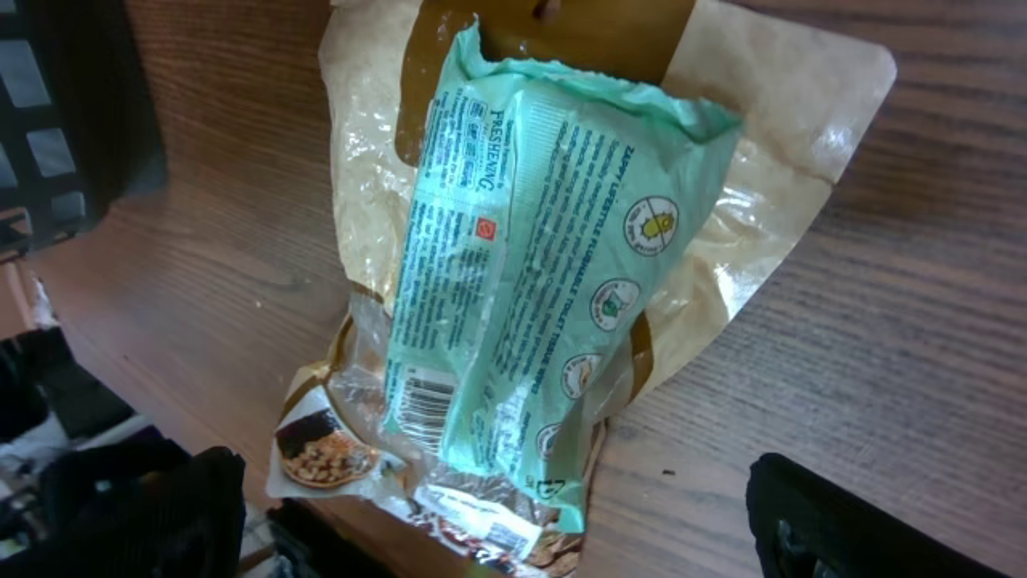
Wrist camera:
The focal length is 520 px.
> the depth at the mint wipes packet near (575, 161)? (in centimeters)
Roughly 11.4 centimeters from the viewpoint.
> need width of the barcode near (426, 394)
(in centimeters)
Best guess: 1.3 centimeters.
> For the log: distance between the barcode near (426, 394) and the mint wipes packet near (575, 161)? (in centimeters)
Somewhere around 7.7 centimeters.
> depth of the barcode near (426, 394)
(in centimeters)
Depth: 14.8 centimeters.
